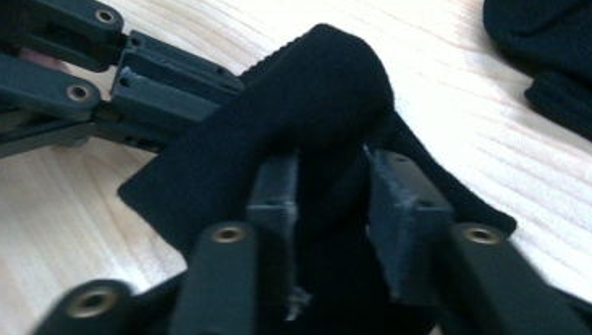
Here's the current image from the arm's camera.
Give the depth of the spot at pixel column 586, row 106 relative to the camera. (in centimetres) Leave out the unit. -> 10.7
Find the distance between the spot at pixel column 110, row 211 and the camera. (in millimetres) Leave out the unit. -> 132
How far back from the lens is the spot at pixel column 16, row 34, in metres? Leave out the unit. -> 0.098
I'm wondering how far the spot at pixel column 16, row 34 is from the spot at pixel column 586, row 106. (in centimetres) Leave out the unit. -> 17.0
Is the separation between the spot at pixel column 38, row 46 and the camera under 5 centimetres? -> No
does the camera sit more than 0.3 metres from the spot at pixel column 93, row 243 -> No
